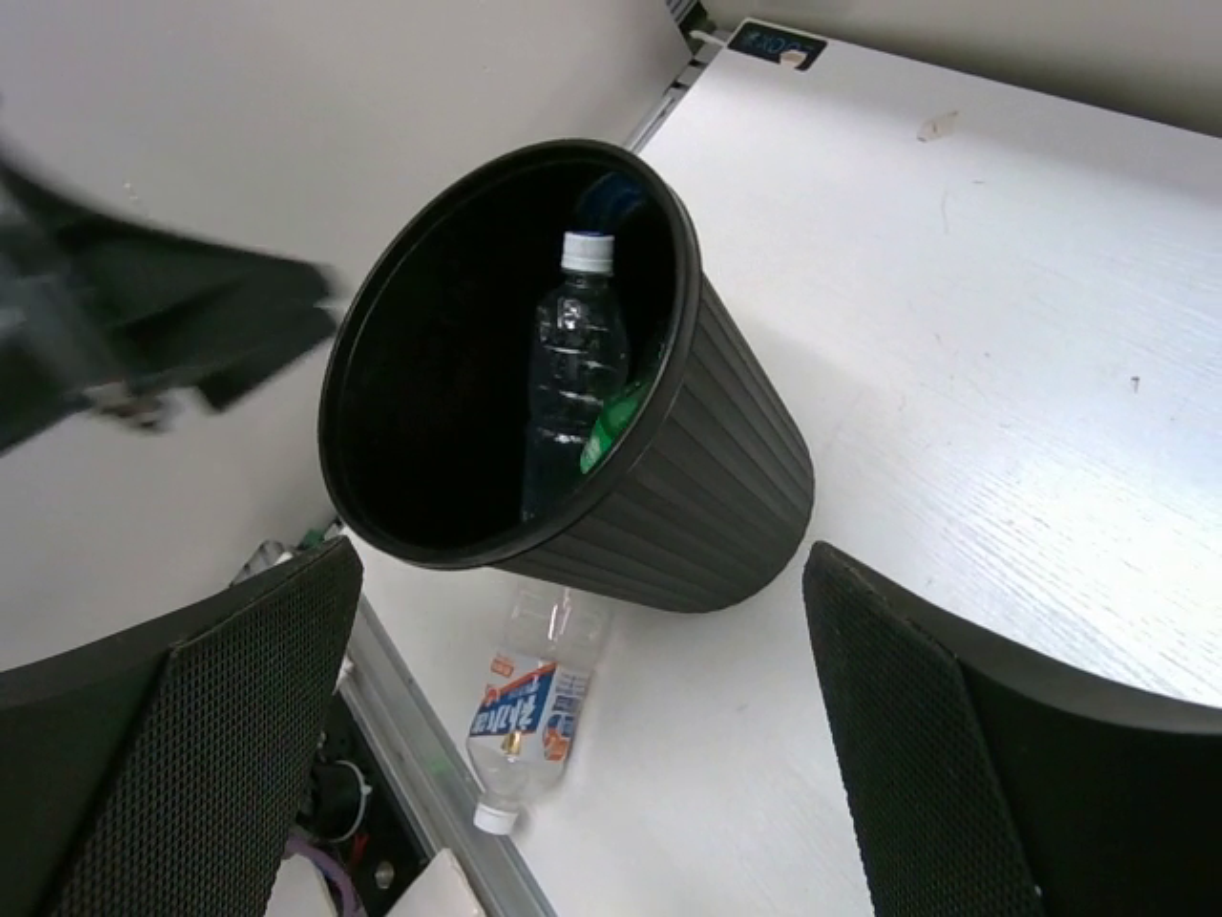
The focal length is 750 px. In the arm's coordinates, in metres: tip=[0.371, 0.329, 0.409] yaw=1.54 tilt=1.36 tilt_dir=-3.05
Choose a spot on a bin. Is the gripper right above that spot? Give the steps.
Bin: pixel (690, 516)
Where the gripper would land: (930, 735)
Gap right in the picture ≈ -0.077 m
Gap up in the picture ≈ 0.100 m
Picture right, in the arm's axes = (cos(yaw), sin(yaw)) = (cos(1.54), sin(1.54)) = (0.031, 1.000)
Picture up, in the arm's axes = (-sin(yaw), cos(yaw)) = (-1.000, 0.031)
Move = gap right · picture right + gap up · picture up = -0.077 · (0.031, 1.000) + 0.100 · (-1.000, 0.031) = (-0.102, -0.074) m
Target = tip + move = (0.371, 0.329) + (-0.102, -0.074) = (0.269, 0.255) m
Distance to move = √((-0.102)² + (-0.074)²) = 0.126 m
Lined up (within 0.02 m)? 0.126 ≥ 0.02, so no
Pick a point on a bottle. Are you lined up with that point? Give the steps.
Bottle: pixel (524, 726)
Where the gripper would land: (930, 735)
Gap right in the picture ≈ -0.269 m
Gap up in the picture ≈ 0.014 m
Picture right, in the arm's axes = (cos(yaw), sin(yaw)) = (cos(1.54), sin(1.54)) = (0.031, 1.000)
Picture up, in the arm's axes = (-sin(yaw), cos(yaw)) = (-1.000, 0.031)
Move = gap right · picture right + gap up · picture up = -0.269 · (0.031, 1.000) + 0.014 · (-1.000, 0.031) = (-0.022, -0.269) m
Target = tip + move = (0.371, 0.329) + (-0.022, -0.269) = (0.349, 0.060) m
Distance to move = √((-0.022)² + (-0.269)²) = 0.270 m
Lined up (within 0.02 m)? 0.270 ≥ 0.02, so no
